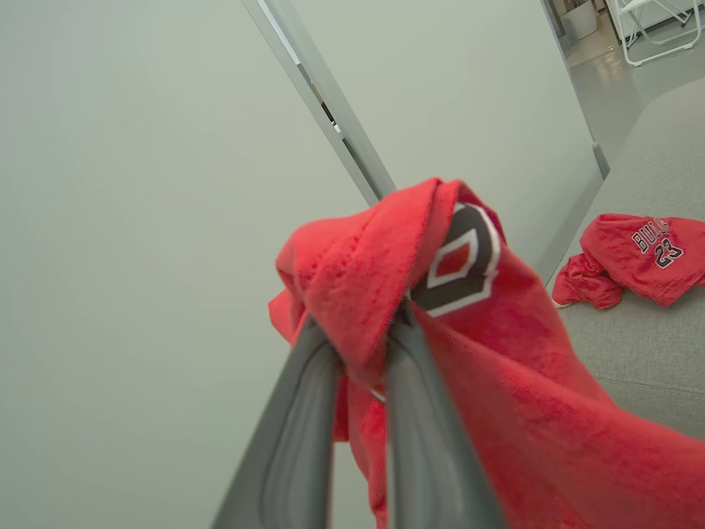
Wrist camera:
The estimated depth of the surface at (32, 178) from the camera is 40.5 centimetres.
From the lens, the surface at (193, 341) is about 51.6 centimetres away.
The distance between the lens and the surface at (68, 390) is 42.8 centimetres.
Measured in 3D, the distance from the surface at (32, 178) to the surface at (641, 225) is 76.3 centimetres.
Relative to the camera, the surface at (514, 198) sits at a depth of 97.8 centimetres.
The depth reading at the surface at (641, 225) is 45.6 centimetres.
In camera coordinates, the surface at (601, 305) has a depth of 50.1 centimetres.
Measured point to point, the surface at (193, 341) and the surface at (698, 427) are 62.6 centimetres apart.
